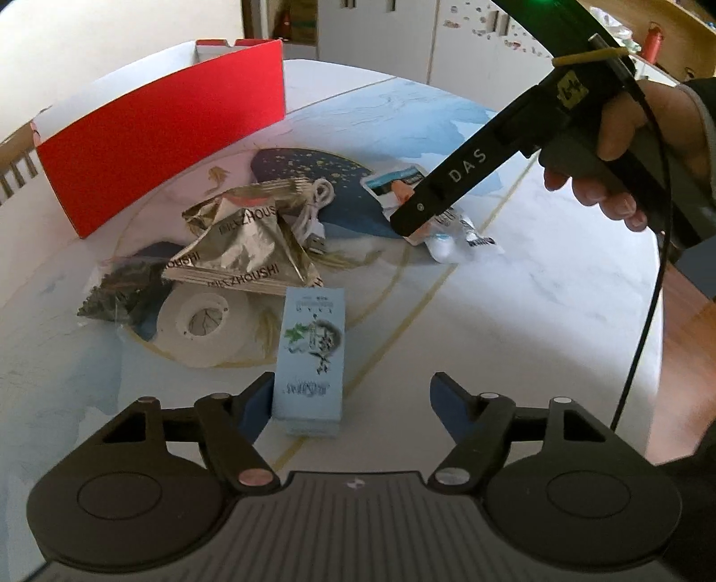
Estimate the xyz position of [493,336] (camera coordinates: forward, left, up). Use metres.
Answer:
(0.198, -0.088, -0.025)

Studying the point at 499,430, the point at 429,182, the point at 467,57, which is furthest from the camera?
the point at 467,57

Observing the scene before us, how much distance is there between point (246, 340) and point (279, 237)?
65mm

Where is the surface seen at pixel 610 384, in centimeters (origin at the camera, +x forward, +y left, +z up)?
(17.5, -17.6, -6.0)

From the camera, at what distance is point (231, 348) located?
7.37 inches

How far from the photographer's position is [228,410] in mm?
97

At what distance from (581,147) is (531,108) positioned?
42mm

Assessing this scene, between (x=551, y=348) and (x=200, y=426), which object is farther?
(x=551, y=348)

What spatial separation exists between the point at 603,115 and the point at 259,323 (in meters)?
0.227

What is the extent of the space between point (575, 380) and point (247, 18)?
3.445 meters

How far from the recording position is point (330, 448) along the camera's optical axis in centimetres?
15.6

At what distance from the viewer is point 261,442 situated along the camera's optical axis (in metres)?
0.156

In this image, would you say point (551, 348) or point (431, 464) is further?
point (551, 348)

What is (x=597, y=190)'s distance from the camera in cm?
15.0

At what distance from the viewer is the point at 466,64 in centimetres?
160.3

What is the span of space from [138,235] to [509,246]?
0.316 m

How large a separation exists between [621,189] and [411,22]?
7.362 ft

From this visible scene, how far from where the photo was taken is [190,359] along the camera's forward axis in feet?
0.594

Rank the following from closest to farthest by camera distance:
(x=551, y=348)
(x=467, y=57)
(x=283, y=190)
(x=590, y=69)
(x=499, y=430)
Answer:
(x=499, y=430) → (x=590, y=69) → (x=551, y=348) → (x=283, y=190) → (x=467, y=57)

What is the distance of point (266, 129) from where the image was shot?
1.179ft

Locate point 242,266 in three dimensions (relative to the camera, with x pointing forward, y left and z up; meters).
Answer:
(0.197, 0.068, 0.019)

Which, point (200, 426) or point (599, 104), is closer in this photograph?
point (200, 426)

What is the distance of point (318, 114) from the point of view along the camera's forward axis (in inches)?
15.23
